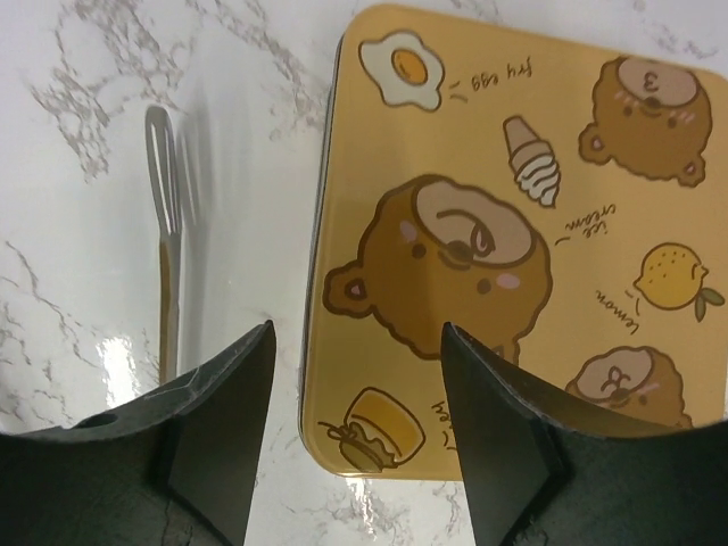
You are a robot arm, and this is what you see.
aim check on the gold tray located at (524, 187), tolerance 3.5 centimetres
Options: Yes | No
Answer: No
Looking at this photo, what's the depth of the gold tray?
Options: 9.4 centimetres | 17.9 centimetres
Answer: 17.9 centimetres
